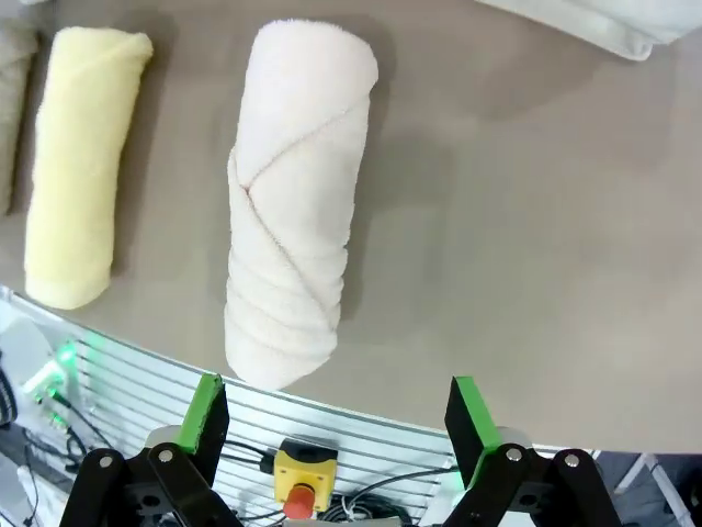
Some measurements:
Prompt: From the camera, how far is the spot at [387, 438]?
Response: 50.9 centimeters.

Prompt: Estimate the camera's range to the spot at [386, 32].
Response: 22.7 centimeters.

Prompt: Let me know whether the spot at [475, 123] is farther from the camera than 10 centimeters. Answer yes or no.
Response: Yes.

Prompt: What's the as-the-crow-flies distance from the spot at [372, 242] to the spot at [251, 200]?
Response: 9.6 centimeters.

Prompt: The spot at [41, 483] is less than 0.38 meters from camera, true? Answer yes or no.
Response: No.

